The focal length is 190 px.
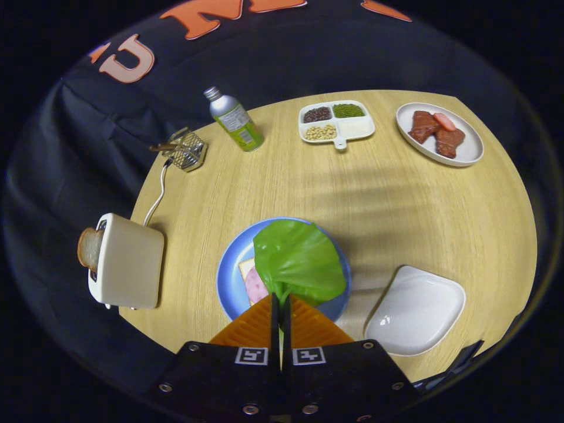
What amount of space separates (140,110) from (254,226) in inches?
39.65

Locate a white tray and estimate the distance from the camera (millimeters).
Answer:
(418, 311), 175 millimeters

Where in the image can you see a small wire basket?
[187,149]

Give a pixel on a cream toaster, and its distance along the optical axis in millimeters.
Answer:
[128, 263], 293 millimeters

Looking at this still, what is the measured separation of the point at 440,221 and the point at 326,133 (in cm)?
28.7

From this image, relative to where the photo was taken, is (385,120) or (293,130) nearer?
(385,120)

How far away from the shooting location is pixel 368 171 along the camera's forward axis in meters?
0.306

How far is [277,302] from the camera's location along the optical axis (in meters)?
0.122

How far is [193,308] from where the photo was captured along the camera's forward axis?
312 millimetres

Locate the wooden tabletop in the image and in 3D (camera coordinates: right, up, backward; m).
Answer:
(371,200), at (0.142, 0.022, -0.285)

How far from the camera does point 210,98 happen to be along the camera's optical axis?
29.4 centimetres

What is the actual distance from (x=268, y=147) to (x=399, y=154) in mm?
284

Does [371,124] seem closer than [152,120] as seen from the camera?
Yes

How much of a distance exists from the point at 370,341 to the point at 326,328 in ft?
0.098

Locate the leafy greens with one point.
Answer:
(298, 261)

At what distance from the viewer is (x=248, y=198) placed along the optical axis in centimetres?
38.0

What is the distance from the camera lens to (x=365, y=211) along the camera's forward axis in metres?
0.282

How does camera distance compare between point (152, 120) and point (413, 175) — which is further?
point (152, 120)

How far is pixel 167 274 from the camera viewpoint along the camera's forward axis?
373mm

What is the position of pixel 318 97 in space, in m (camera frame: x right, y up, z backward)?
(0.105, 0.387, -0.466)

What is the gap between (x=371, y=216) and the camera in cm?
27.5

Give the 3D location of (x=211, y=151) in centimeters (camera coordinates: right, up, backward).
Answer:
(-20.3, 20.0, -51.1)

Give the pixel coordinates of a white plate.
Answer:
[465, 150]
